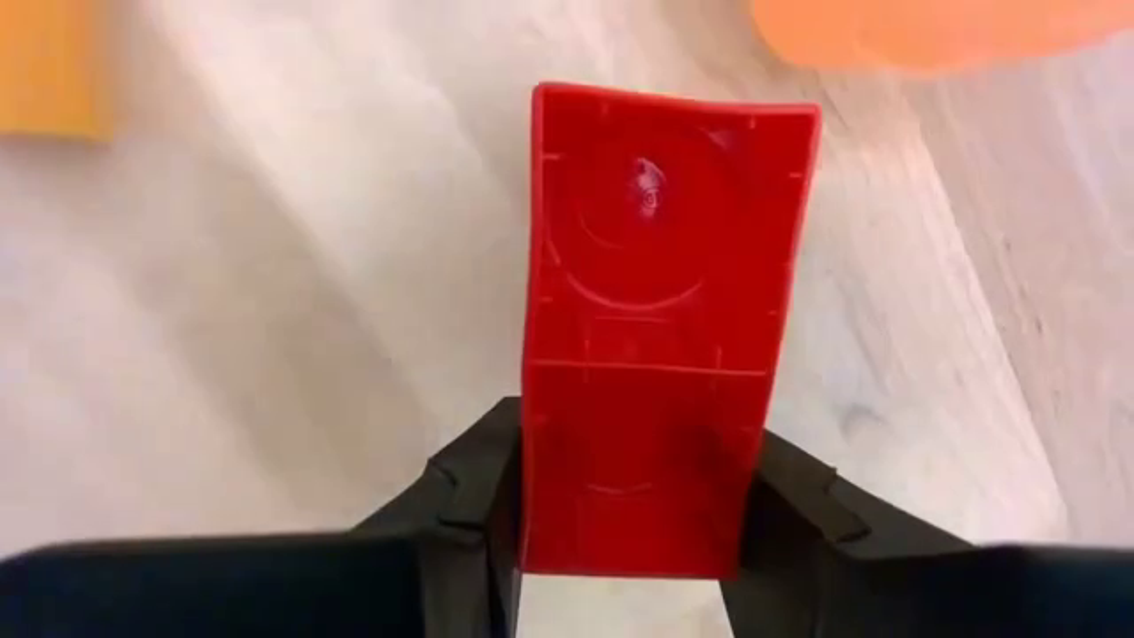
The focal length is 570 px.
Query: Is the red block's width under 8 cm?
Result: yes
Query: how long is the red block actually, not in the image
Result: approximately 6.4 cm
